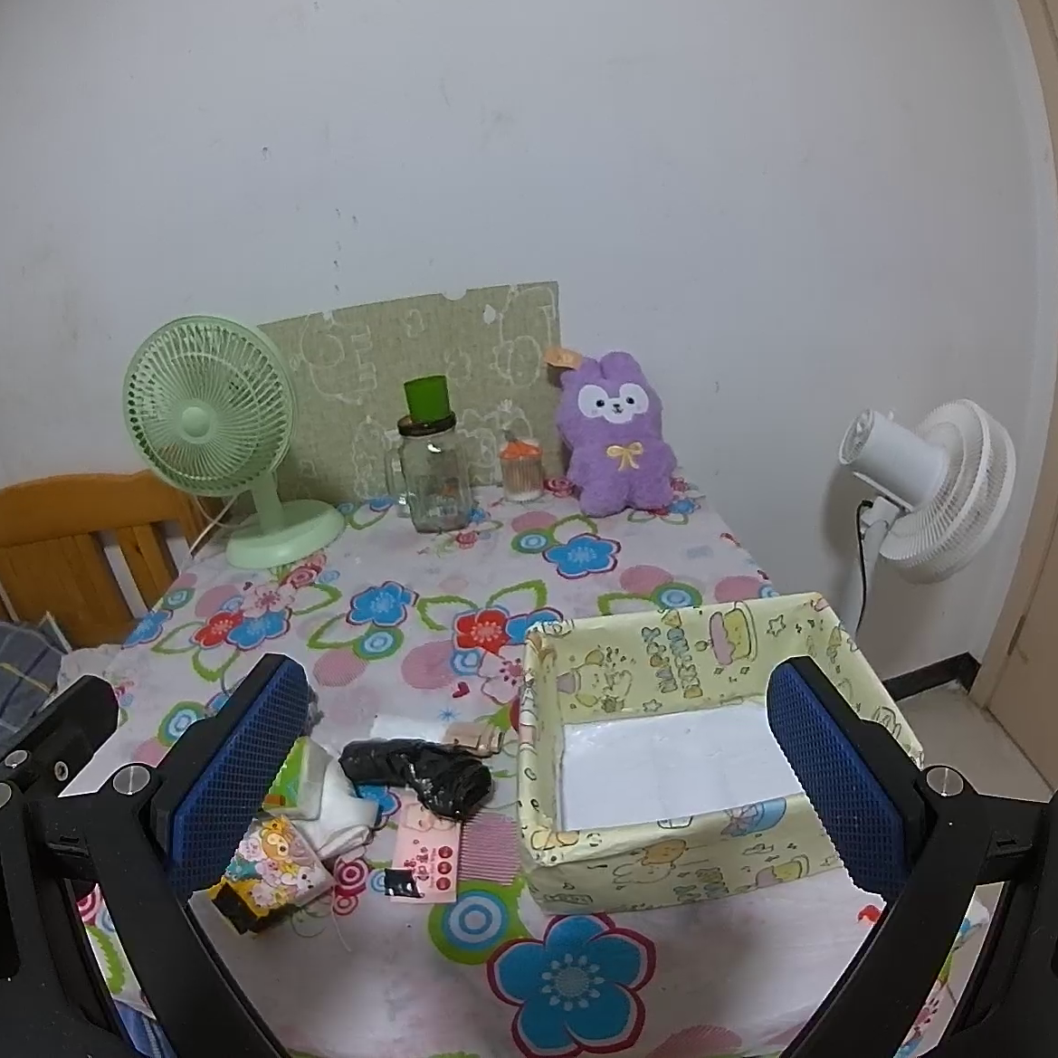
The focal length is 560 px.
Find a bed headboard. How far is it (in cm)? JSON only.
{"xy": [60, 540], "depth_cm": 75.0}
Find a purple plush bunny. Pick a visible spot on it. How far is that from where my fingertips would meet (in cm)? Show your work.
Where the fingertips would meet: pixel (540, 655), depth ≈ 12.9 cm
Purple plush bunny: pixel (608, 418), depth ≈ 67.7 cm
Forward = object depth - fingertip depth = 67.7 - 12.9 = 54.8 cm
Right of the fingertips ≈ 8.8 cm
Down from the fingertips ≈ -13.8 cm
Distance = √(forward² + right² + down²) = √(54.8² + 8.8² + (-13.8)²) = 57.2 cm
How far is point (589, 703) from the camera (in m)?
0.351
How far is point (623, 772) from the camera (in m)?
0.323
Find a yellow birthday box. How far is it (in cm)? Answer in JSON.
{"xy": [713, 655], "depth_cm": 33.9}
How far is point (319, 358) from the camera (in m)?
0.726
